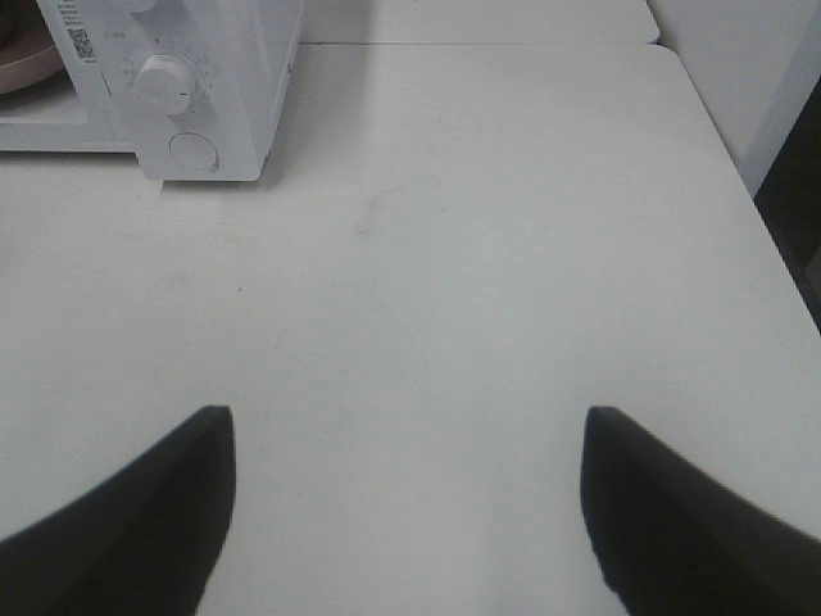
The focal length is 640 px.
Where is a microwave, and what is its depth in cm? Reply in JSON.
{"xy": [172, 82], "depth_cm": 43.3}
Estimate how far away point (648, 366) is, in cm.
41.6
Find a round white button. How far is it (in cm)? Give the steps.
Location: (193, 150)
Edge pixels: (171, 151), (217, 151)
Size in pixels = 217 - 171 = 46 px
Actual size ~ 3.5 cm
Depth = focal length * actual size / size in pixels = 640 * 3.5 / 46 = 48.7 cm
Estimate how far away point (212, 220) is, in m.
0.509
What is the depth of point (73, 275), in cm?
47.0
